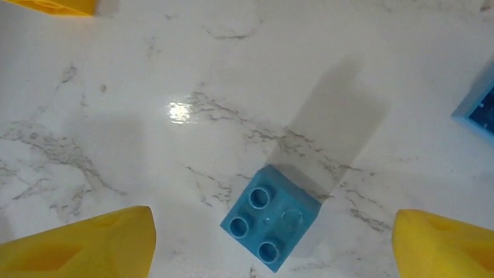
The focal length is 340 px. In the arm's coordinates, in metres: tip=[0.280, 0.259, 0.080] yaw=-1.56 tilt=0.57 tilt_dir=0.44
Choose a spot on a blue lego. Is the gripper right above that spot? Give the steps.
Blue lego: pixel (275, 212)
Spot straight below the gripper: (312, 183)
Offset right in the image ≈ -0.013 m
Offset up in the image ≈ -0.009 m
Image right, in the arm's axes = (cos(yaw), sin(yaw)) = (cos(-1.56), sin(-1.56)) = (0.011, -1.000)
Image up, in the arm's axes = (-sin(yaw), cos(yaw)) = (1.000, 0.011)
Move = offset right × image right + offset up × image up = -0.013 × (0.011, -1.000) + (-0.009) × (1.000, 0.011) = (-0.009, 0.013) m
Goal = tip + move = (0.280, 0.259) + (-0.009, 0.013) = (0.271, 0.272) m
Distance to move = √((-0.009)² + 0.013²) = 0.016 m
Lined up (within 0.02 m)? 0.016 < 0.02, so yes
